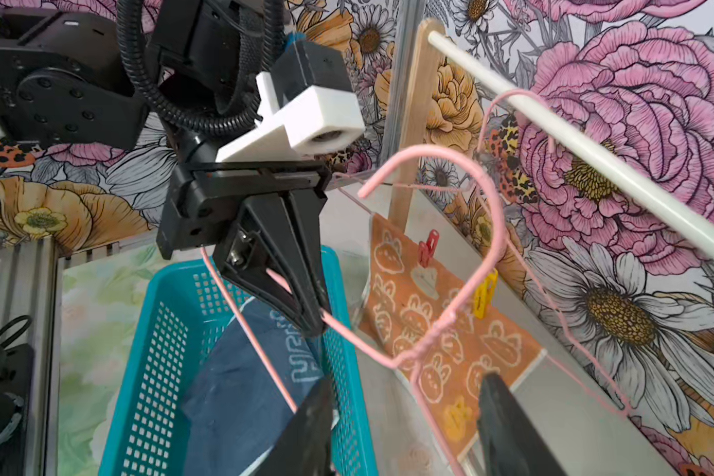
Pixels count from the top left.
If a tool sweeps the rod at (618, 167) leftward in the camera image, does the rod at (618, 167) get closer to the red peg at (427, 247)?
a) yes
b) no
a) yes
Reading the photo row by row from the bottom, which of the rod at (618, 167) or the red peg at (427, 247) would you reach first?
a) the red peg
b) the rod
a) the red peg
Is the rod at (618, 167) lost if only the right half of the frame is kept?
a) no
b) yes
a) no
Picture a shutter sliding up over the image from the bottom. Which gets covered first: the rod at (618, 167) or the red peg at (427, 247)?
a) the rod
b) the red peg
b) the red peg
